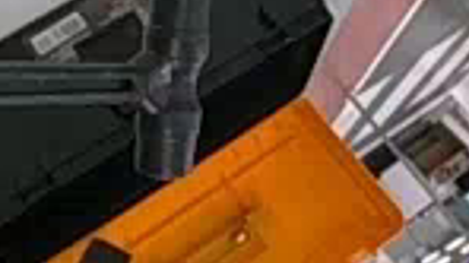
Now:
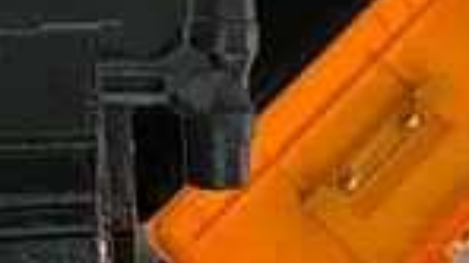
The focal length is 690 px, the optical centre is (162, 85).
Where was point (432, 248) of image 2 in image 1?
out of view
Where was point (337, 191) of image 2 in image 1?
out of view
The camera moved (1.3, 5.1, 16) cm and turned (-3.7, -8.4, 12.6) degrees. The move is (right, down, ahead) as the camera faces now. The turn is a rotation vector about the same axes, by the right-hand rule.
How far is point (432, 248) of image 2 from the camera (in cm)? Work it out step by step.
In image 1: out of view, so can't triangulate
Estimated depth ≈ 50.2 cm
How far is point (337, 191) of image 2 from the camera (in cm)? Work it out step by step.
In image 1: out of view, so can't triangulate
Estimated depth ≈ 54.3 cm
